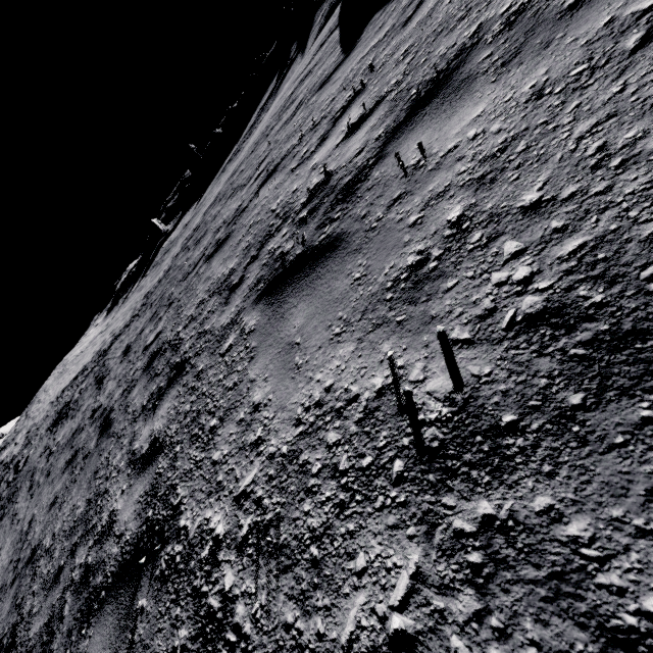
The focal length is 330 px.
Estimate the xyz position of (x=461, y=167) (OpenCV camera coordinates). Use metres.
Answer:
(0.71, -0.83, 1.71)

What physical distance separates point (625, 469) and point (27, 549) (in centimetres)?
1006

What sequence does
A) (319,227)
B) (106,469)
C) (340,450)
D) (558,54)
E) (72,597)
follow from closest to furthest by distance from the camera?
(340,450)
(558,54)
(319,227)
(72,597)
(106,469)

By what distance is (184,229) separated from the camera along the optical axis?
27.0 m

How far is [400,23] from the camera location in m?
4.33

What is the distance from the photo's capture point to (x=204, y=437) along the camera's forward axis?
102 inches

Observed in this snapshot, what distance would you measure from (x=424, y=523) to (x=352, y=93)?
5053 mm

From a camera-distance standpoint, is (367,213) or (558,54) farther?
(367,213)

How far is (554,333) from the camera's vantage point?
3.21ft

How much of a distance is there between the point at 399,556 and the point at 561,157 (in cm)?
155

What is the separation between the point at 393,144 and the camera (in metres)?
2.52

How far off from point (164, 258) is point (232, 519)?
2680cm

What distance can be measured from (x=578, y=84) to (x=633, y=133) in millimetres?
486

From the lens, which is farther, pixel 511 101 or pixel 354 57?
pixel 354 57

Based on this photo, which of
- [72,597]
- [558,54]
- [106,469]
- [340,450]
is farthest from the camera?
[106,469]

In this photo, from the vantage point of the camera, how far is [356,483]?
1.27 metres

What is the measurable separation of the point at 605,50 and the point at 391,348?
1.53 m

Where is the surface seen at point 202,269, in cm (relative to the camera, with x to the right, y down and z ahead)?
(-240, -110, 632)

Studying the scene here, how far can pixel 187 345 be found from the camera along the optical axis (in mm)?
4480

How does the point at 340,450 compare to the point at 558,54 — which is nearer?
the point at 340,450

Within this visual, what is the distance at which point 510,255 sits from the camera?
4.01 feet

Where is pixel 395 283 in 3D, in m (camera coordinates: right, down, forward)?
(0.35, -0.22, 1.67)

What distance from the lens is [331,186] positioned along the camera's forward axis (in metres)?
3.13
